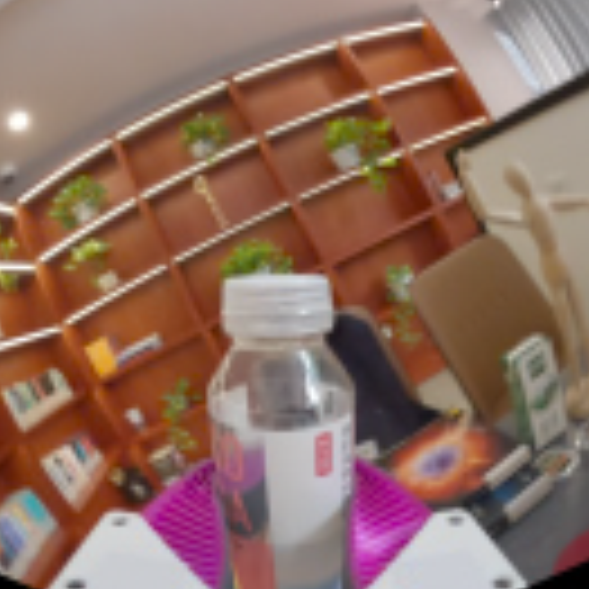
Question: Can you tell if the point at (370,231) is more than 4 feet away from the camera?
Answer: Yes

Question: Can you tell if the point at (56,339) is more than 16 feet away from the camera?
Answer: No

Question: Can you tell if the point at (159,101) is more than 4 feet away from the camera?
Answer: Yes

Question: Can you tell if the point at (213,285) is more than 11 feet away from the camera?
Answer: No

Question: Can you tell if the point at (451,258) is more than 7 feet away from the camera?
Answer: No

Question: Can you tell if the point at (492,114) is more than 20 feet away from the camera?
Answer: No

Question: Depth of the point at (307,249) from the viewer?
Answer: About 7.9 feet

